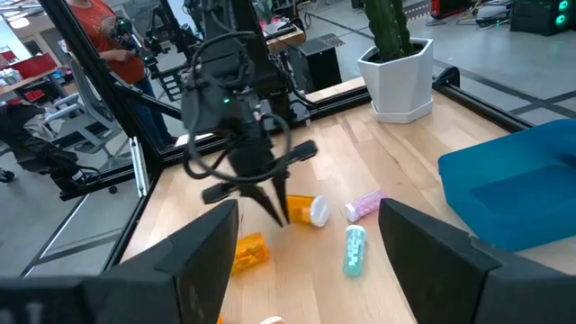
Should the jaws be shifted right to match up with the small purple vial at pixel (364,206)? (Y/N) Y.
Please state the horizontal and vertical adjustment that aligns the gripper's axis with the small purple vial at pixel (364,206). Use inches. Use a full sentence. To center the small purple vial at pixel (364,206) on the tool axis, the gripper moves 4.1 inches to the right and 6.3 inches down.
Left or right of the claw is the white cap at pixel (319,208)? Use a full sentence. In the photo, the white cap at pixel (319,208) is found to the right of the gripper.
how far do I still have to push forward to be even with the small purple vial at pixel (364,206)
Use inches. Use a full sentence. The remaining forward travel before the fingers are even with the small purple vial at pixel (364,206) is 11.2 inches.
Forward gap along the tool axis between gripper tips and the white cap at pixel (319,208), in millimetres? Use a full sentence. The white cap at pixel (319,208) lies ahead of the gripper tips, along the gripper axis, by 290 millimetres.
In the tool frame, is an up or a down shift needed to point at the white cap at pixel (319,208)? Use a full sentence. In the end effector's frame, pointing straight at the white cap at pixel (319,208) requires the gripper to move down.
